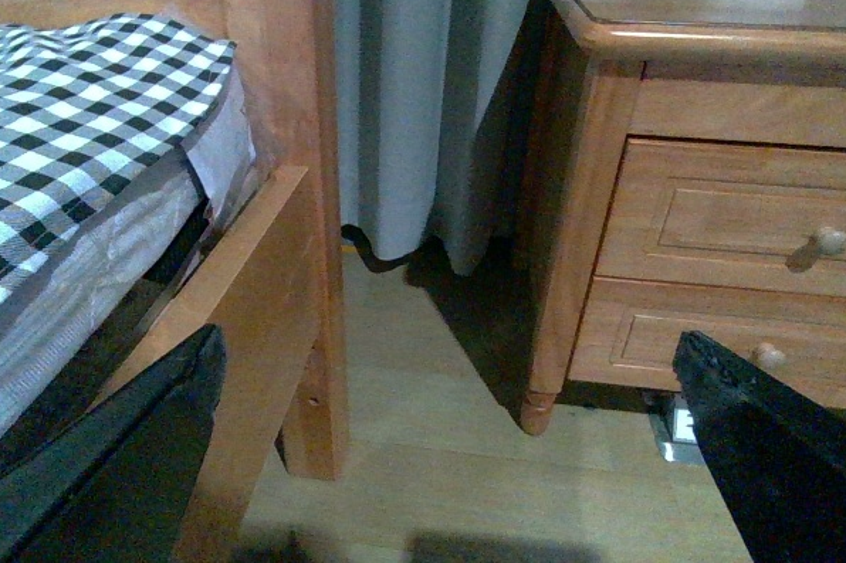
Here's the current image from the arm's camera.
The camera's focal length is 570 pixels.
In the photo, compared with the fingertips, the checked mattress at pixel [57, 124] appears higher.
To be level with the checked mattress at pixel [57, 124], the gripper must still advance 16 centimetres.
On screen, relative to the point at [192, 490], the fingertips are higher.
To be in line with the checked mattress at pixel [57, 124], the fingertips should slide 16 centimetres left.
